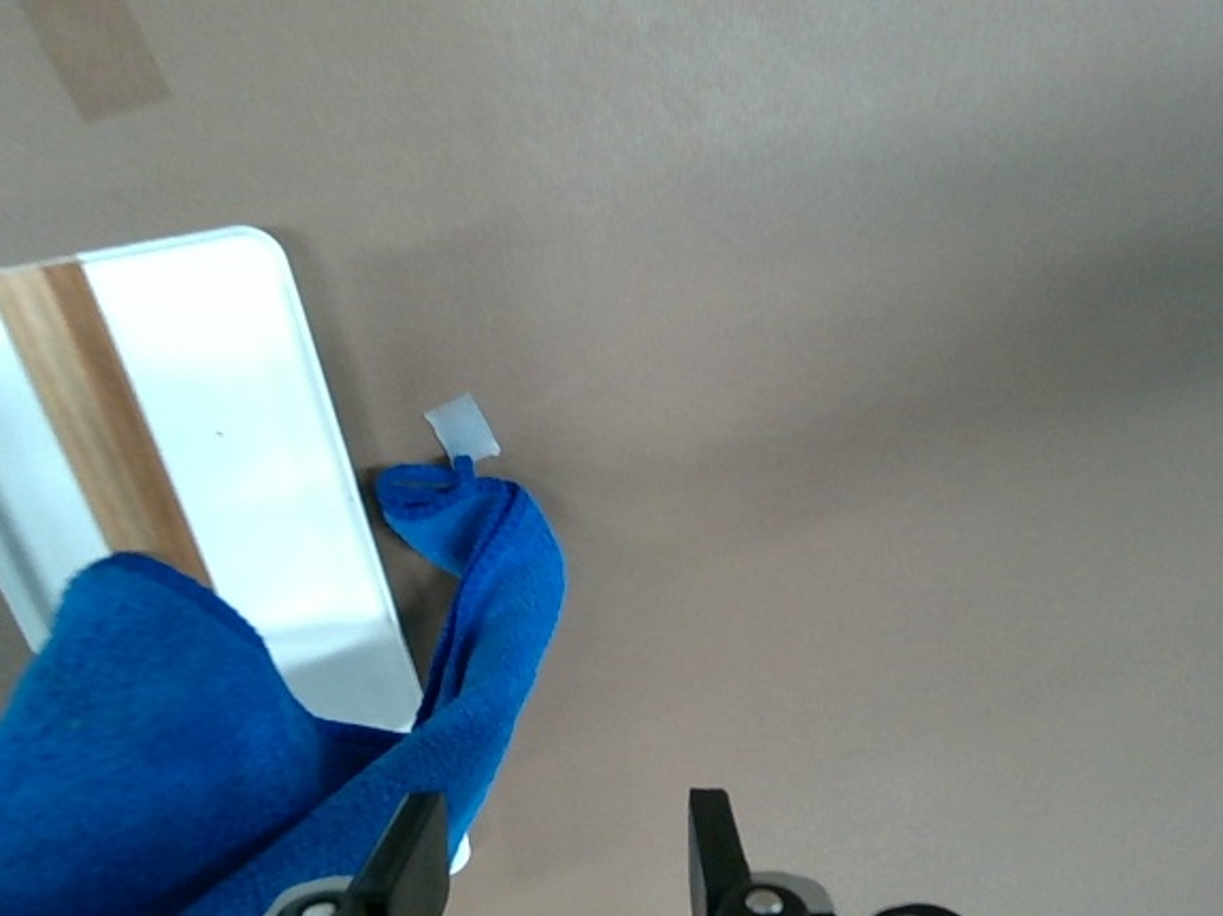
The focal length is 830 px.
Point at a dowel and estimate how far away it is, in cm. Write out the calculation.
Pixel: (82, 407)
Opposite edges: (30, 268), (158, 558)
Size in pixels = sqrt((158 - 30)**2 + (558 - 268)**2) = 317 px
Physical size ~ 5.4 cm
Distance = focal length * physical size / size in pixels = 830 * 5.4 / 317 = 14.1 cm
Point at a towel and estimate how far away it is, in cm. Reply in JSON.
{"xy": [169, 727], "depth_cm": 15.2}
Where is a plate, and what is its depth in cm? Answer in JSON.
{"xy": [233, 427], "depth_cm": 25.0}
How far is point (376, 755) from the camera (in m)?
0.216
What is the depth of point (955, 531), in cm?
33.9
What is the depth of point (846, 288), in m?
0.291
